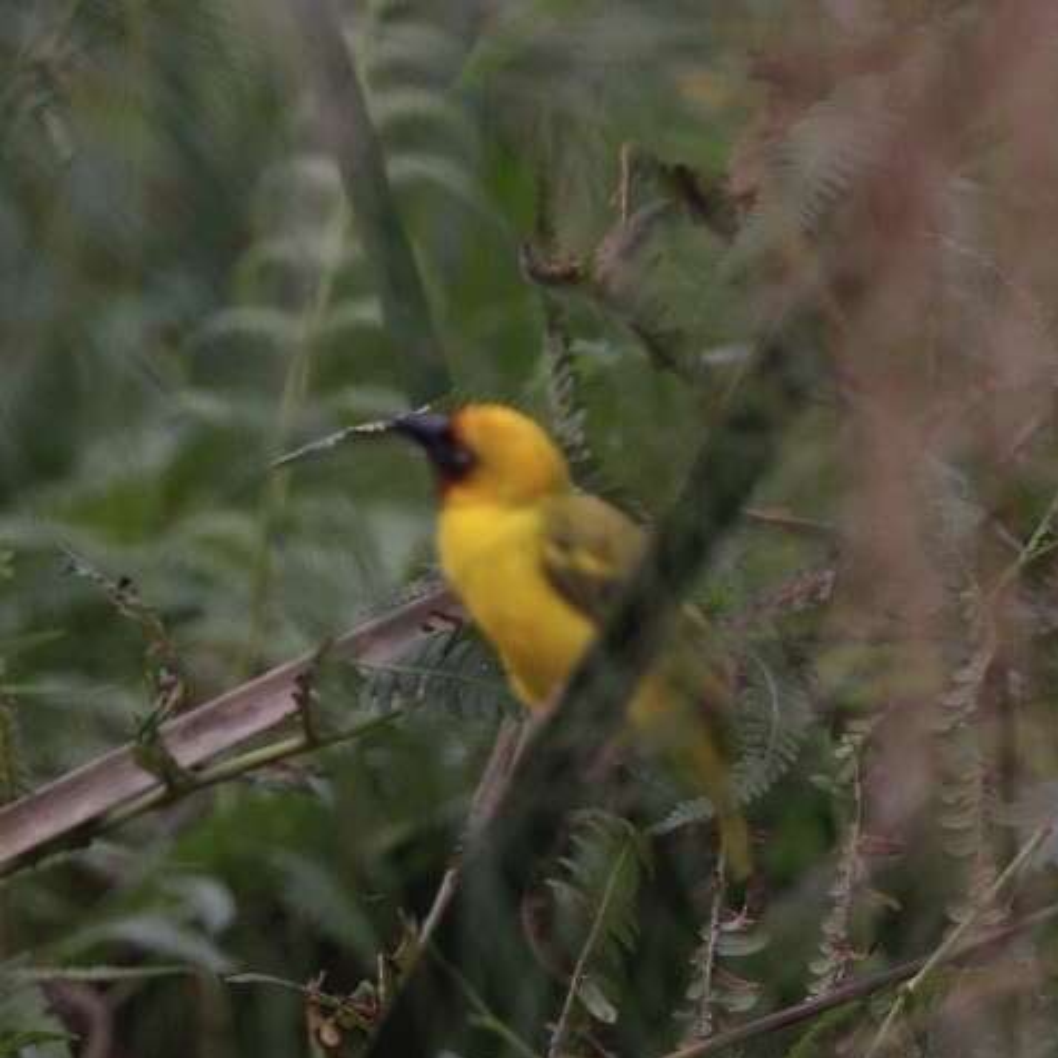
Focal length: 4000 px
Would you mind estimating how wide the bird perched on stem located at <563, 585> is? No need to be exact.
0.04 m.
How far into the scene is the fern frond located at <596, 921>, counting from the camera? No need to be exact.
0.97 m.
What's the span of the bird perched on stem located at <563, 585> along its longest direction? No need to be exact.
0.13 m.
